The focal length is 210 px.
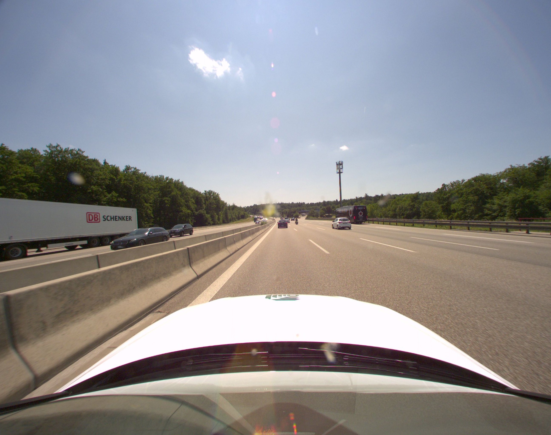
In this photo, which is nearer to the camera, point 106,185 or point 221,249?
point 221,249

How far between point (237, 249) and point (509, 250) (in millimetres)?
12416

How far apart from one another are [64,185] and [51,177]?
4.84 meters

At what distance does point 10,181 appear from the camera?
3971cm

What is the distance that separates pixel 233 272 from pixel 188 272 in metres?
1.46

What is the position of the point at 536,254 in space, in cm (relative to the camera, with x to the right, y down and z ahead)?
(994, 147, 796)

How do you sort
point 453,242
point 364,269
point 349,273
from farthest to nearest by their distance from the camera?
1. point 453,242
2. point 364,269
3. point 349,273

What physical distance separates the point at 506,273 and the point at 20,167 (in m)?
73.7

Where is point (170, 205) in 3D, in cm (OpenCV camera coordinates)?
(-4090, -419, 7765)

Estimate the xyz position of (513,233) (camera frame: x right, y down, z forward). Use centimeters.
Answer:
(1784, 128, 1572)

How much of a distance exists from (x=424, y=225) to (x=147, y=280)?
34879mm

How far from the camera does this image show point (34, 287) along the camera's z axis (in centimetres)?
359

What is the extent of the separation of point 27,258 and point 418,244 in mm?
25681

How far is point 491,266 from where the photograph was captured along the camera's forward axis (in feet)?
20.8

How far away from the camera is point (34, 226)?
48.2ft

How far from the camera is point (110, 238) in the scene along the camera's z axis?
834 inches

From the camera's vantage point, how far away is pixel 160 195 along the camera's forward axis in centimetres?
7892

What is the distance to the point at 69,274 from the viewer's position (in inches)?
166

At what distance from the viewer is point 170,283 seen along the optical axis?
14.0 ft

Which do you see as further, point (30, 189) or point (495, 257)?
point (30, 189)

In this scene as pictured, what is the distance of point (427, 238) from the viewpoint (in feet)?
48.6

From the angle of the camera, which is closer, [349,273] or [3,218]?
[349,273]

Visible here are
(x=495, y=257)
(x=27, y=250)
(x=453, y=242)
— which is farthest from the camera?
(x=27, y=250)
